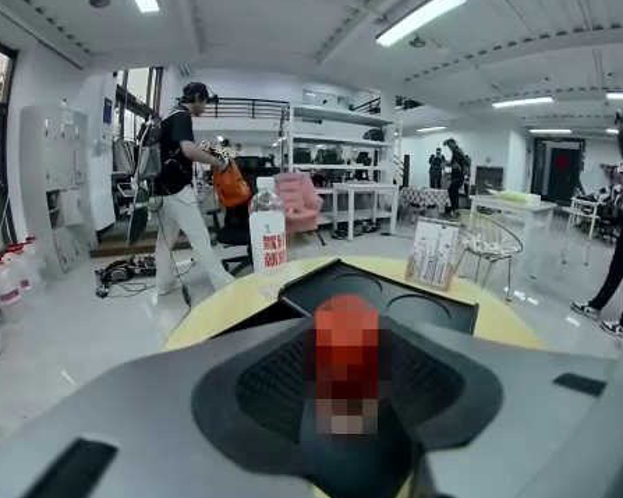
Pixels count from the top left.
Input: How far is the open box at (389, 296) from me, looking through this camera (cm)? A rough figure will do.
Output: 29 cm
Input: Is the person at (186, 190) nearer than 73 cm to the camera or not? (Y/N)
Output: N
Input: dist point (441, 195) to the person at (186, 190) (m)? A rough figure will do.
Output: 3.87 m
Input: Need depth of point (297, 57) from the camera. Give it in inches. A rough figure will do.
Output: 103 in
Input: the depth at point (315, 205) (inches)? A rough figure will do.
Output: 104 in
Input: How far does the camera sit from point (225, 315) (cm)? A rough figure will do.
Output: 38 cm
